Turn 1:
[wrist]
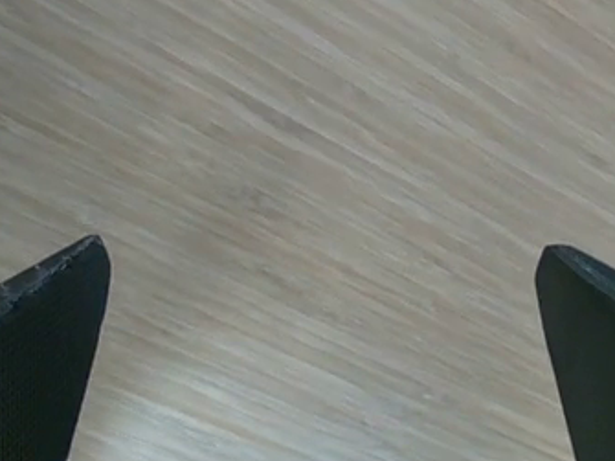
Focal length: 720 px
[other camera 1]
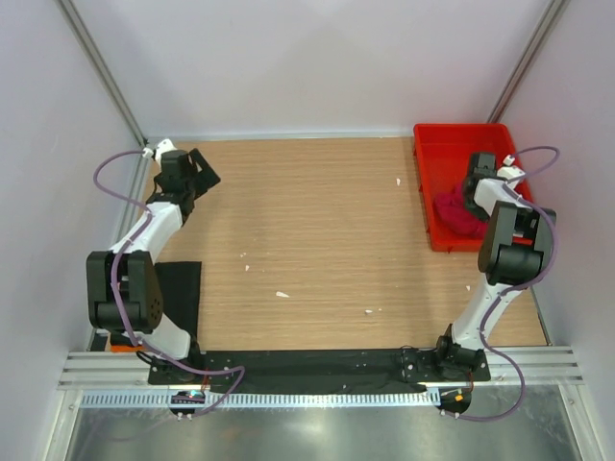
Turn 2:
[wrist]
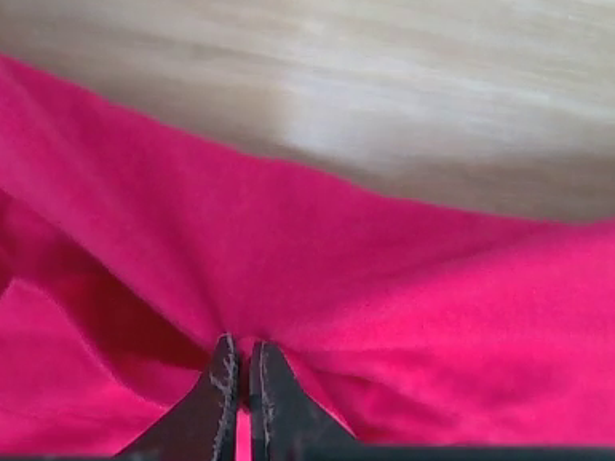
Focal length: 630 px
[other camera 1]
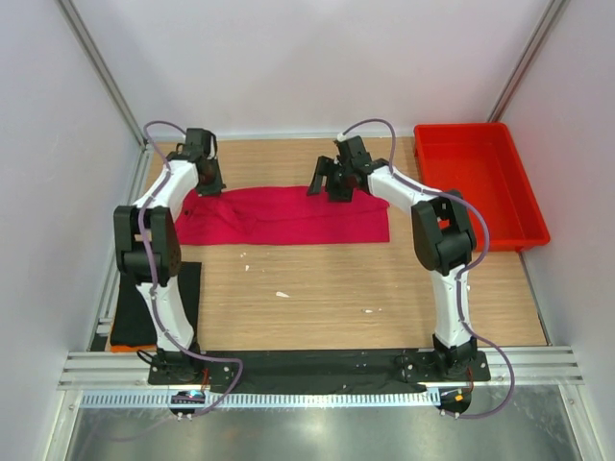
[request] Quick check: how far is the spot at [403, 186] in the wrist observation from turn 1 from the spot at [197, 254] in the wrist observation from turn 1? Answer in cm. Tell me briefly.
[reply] Around 9.4 cm, point to point.
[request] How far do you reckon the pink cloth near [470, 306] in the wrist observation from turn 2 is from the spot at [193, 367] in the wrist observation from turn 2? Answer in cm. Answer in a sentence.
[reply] That's roughly 9.5 cm.
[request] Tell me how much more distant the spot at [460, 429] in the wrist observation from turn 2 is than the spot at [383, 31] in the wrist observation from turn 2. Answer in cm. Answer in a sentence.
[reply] The gap is 3.1 cm.
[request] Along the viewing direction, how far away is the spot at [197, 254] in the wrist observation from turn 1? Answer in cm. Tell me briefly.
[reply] 28.6 cm.
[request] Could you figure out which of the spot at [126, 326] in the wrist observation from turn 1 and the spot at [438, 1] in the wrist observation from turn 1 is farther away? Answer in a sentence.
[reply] I think the spot at [438, 1] in the wrist observation from turn 1.
